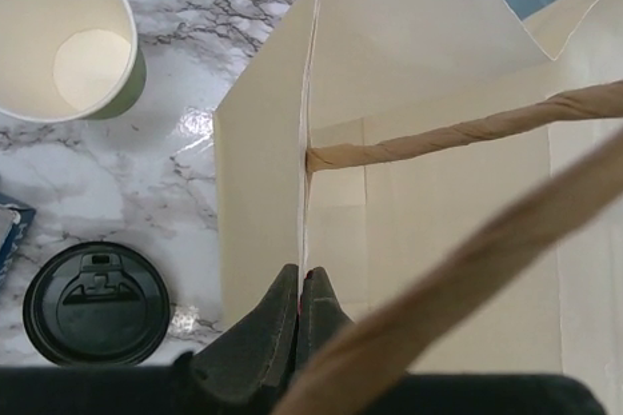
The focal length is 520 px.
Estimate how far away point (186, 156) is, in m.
0.376
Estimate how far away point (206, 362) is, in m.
0.080
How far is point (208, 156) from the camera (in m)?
0.379
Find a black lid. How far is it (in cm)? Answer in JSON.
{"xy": [98, 303], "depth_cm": 36.1}
